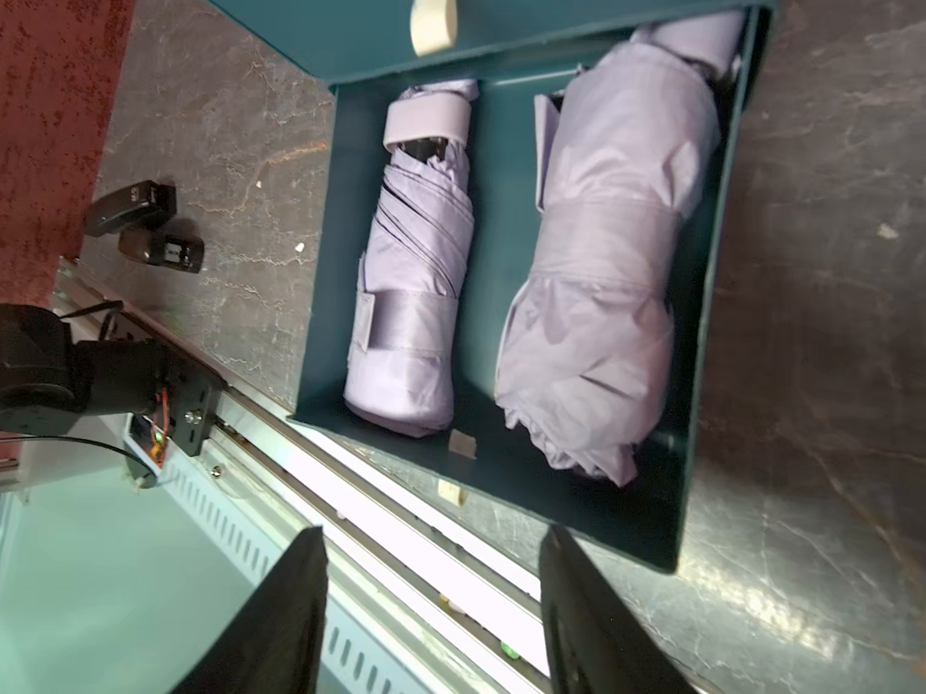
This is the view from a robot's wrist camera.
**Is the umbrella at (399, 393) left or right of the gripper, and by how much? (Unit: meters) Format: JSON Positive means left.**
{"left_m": 0.016}

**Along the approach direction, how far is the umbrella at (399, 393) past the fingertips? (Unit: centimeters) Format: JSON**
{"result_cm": 11.1}

